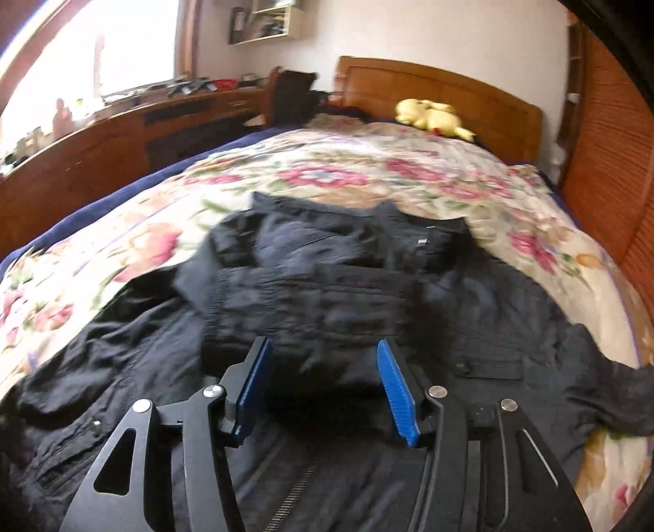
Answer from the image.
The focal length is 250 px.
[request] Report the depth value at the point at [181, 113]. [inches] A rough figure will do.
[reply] It's 36in away.
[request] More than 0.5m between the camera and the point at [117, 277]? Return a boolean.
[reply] False
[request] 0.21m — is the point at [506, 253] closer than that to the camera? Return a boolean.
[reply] False
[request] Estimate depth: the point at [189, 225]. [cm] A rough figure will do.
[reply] Somewhere near 35cm.
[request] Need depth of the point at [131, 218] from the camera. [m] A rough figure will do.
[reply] 0.37m from the camera.
